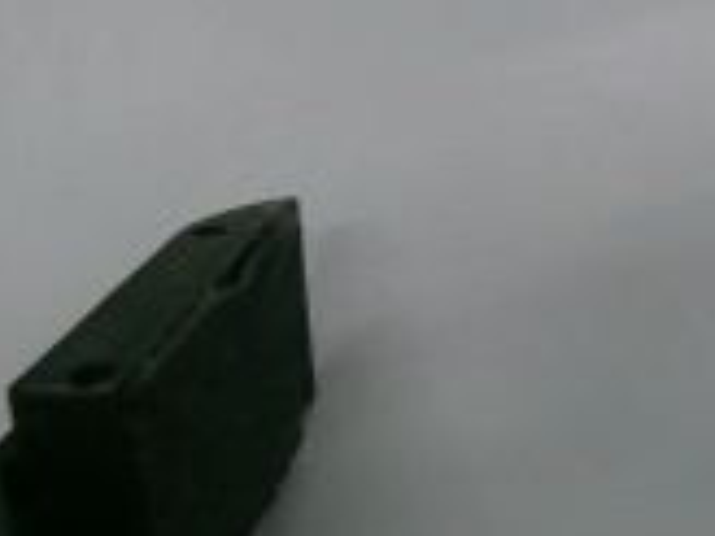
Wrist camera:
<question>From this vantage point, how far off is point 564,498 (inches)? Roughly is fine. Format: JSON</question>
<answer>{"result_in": 4}</answer>
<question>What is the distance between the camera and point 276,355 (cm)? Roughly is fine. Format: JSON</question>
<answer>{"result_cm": 9}</answer>
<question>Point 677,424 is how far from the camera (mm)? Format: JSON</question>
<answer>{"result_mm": 110}</answer>
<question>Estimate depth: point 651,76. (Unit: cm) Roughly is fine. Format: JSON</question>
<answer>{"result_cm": 13}</answer>
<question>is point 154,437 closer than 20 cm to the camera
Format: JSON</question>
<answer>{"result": true}</answer>
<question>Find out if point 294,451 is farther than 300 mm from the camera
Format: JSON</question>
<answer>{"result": false}</answer>
